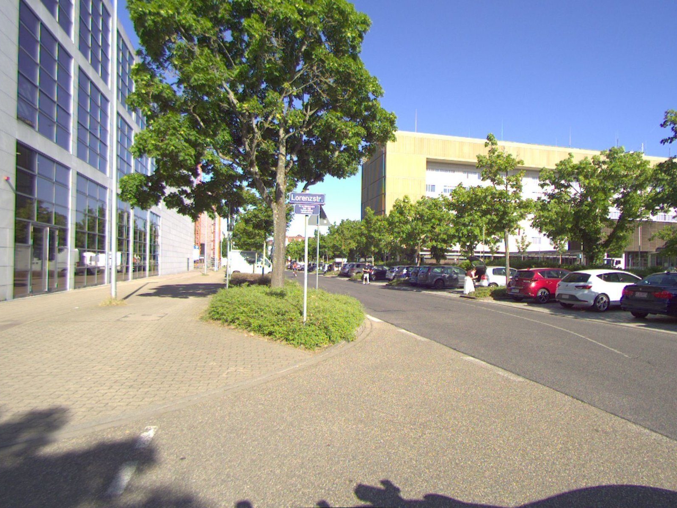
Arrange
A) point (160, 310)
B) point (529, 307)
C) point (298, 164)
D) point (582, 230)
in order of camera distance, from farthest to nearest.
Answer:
point (582, 230), point (298, 164), point (529, 307), point (160, 310)

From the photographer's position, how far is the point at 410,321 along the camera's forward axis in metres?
10.6

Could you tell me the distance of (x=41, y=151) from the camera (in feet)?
54.0

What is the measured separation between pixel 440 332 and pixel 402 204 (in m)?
23.9

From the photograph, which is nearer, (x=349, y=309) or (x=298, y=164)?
(x=349, y=309)

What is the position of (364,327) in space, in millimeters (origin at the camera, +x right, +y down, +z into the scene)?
(604, 1662, 9729)

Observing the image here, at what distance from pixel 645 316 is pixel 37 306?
17.5m

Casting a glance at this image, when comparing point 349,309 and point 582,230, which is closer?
point 349,309

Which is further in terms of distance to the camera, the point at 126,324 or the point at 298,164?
the point at 298,164

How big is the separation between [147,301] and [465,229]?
32.8m

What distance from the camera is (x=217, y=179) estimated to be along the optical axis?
1300 centimetres

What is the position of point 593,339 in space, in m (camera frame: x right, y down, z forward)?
(5.42, 1.74, 8.68)

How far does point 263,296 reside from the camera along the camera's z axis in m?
9.61

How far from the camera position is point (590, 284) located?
14.6m

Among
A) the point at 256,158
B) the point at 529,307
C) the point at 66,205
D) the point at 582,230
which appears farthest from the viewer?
the point at 582,230

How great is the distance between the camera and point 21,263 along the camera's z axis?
49.6 feet

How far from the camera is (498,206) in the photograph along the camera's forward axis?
19.6 meters

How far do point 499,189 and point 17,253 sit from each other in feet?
64.6

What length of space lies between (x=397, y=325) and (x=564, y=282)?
8798 mm

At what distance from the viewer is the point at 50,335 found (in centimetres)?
745

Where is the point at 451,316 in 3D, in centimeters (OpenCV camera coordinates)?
(317, 170, 1158)

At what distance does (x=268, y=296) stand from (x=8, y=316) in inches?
221

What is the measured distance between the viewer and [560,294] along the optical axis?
15344 millimetres
